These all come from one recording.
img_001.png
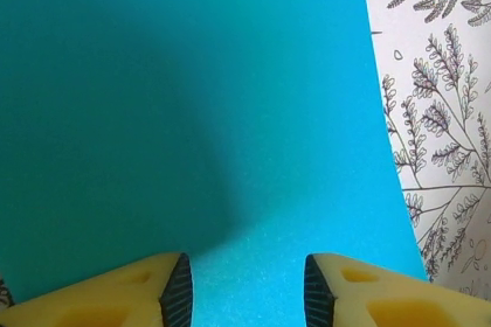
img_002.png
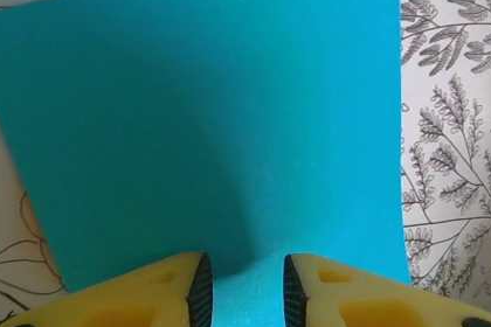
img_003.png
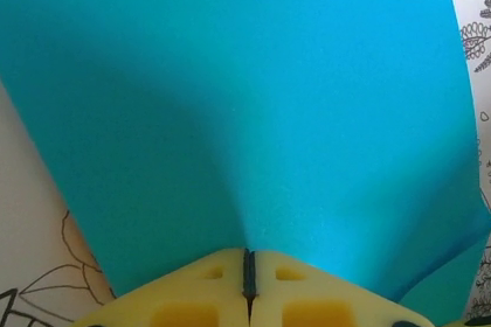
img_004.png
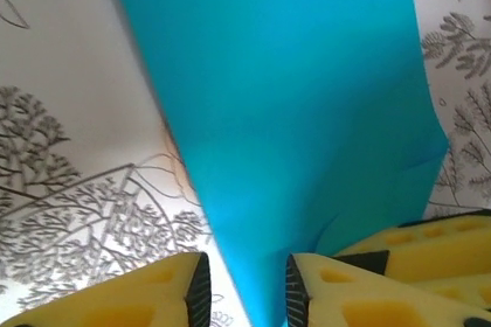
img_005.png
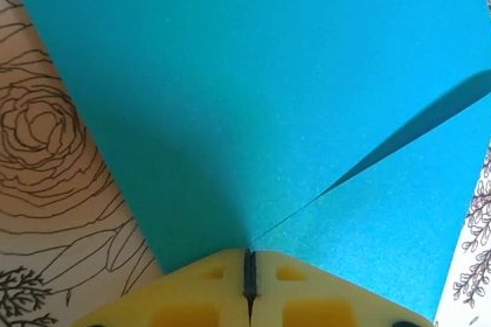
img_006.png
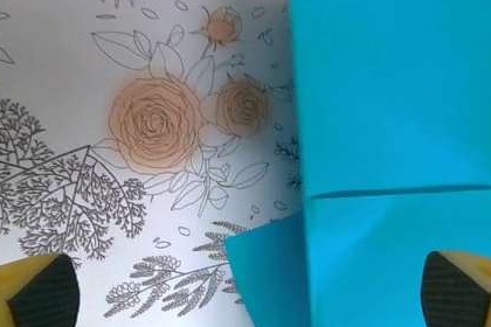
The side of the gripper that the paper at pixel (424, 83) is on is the right.
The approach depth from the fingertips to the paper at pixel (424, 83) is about 8 cm.
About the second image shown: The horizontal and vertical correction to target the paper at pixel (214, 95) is 1 cm left and 3 cm up.
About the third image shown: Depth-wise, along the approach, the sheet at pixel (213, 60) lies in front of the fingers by 1 cm.
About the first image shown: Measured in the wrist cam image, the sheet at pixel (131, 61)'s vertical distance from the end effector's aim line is 4 cm up.
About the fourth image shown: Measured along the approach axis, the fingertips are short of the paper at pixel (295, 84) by 6 cm.
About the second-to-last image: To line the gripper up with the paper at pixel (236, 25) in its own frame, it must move 5 cm up.
